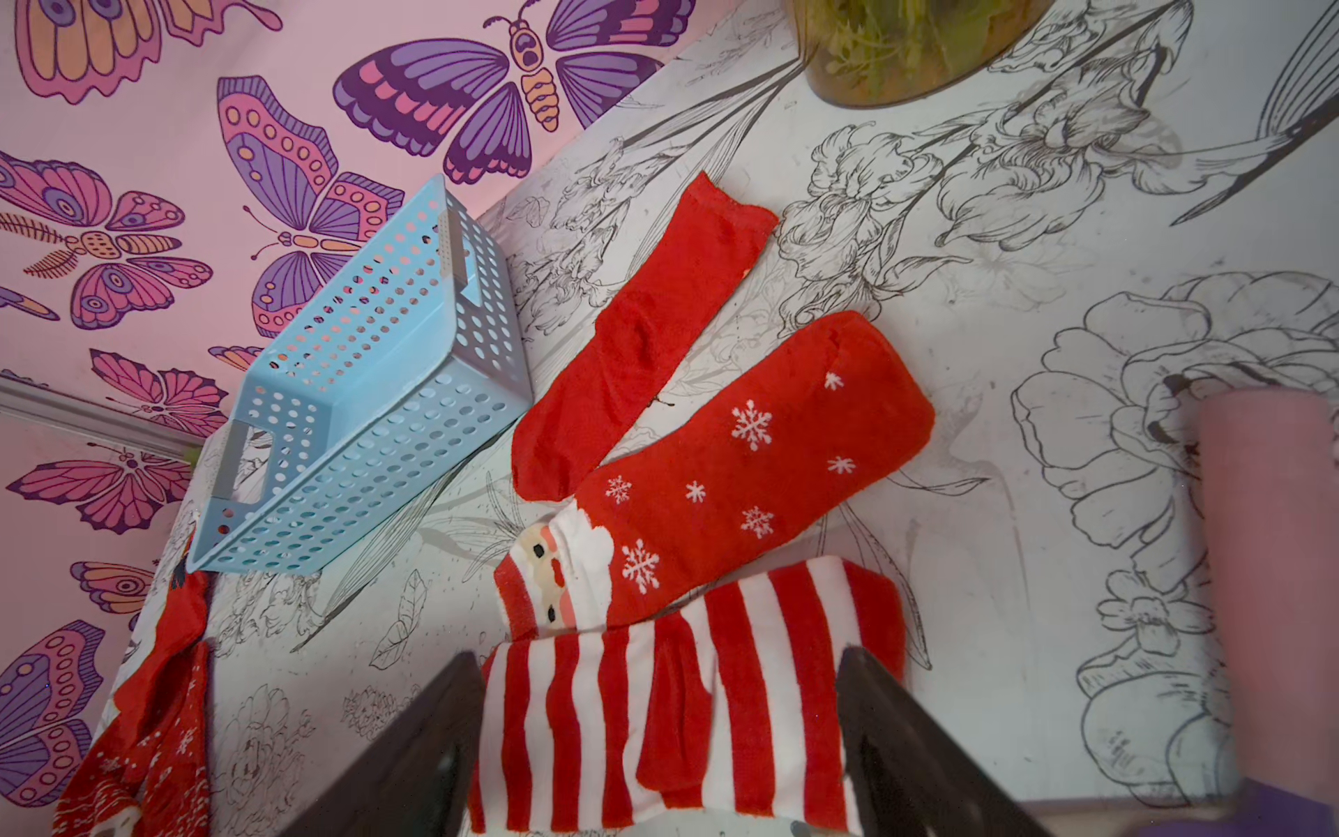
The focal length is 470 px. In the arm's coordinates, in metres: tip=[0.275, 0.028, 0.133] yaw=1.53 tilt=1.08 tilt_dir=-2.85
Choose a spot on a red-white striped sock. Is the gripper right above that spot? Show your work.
Red-white striped sock: pixel (732, 689)
Where the gripper would land: (812, 690)
Offset right in the image ≈ -0.033 m
Offset up in the image ≈ 0.001 m
Image right, in the arm's axes = (cos(yaw), sin(yaw)) = (cos(1.53), sin(1.53)) = (0.041, 0.999)
Image up, in the arm's axes = (-sin(yaw), cos(yaw)) = (-0.999, 0.041)
Move = offset right · image right + offset up · image up = -0.033 · (0.041, 0.999) + 0.001 · (-0.999, 0.041) = (-0.002, -0.033) m
New position = tip + move = (0.275, 0.028) + (-0.002, -0.033) = (0.273, -0.005) m
Distance to move = √((-0.002)² + (-0.033)²) = 0.033 m
Lined up (within 0.02 m)? 0.033 ≥ 0.02, so no
